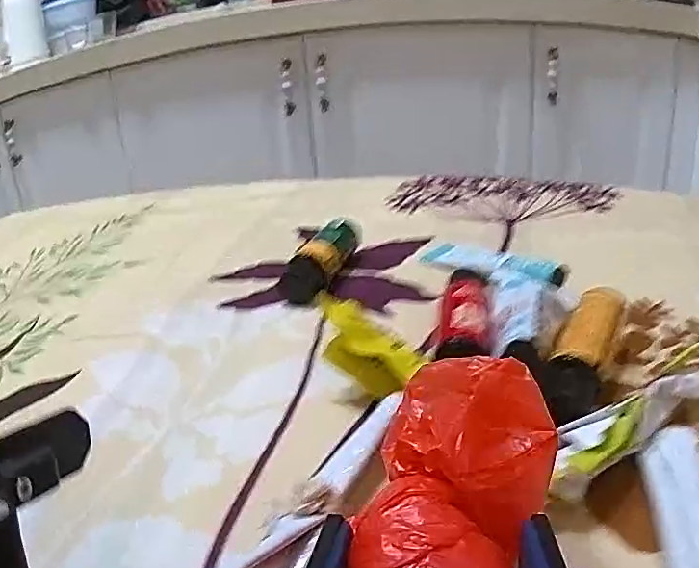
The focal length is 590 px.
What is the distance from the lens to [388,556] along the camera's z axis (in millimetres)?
97

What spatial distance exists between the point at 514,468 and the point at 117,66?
50.78 inches

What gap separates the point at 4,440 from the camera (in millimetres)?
126

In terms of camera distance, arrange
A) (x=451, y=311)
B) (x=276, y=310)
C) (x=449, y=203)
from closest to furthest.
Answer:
1. (x=451, y=311)
2. (x=276, y=310)
3. (x=449, y=203)

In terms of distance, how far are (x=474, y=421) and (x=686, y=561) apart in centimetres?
8.0

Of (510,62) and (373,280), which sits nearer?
(373,280)

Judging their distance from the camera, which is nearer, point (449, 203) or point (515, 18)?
point (449, 203)

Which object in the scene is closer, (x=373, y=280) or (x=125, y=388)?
(x=125, y=388)

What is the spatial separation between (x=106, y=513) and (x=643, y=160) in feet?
3.888

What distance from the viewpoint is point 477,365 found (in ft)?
0.428

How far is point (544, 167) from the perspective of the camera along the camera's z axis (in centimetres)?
114.6

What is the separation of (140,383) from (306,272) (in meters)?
0.098

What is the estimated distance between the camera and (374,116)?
114.9 centimetres

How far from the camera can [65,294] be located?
0.365 meters

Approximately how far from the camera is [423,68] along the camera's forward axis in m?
1.092

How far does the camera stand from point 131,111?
3.946 feet

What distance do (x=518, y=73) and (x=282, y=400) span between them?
1010 millimetres

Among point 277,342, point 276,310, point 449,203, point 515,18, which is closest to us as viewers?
point 277,342

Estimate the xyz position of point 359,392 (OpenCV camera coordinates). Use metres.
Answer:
(0.004, 0.043, 0.233)

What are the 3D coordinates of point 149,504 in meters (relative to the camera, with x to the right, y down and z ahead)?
(-0.072, 0.074, 0.190)

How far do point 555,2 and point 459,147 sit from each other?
1.151 feet

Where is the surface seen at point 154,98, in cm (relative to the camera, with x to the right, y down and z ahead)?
(-42.1, -40.4, 118.4)

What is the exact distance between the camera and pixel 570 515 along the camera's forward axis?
0.161 metres
